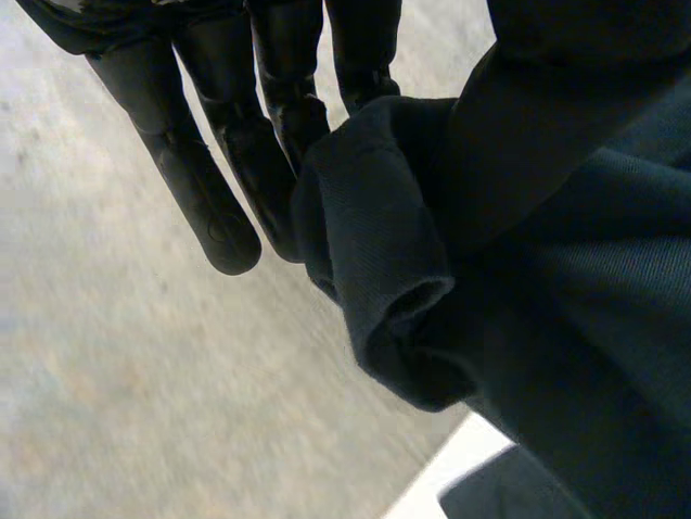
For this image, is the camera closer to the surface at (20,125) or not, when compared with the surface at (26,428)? No.
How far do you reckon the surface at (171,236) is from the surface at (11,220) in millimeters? 216 mm.
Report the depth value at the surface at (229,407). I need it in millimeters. 625 mm.
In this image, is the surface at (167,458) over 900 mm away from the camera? No.
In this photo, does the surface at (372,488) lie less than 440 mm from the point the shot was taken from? No.
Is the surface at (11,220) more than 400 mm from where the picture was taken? Yes.
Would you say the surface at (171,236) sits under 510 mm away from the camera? No.
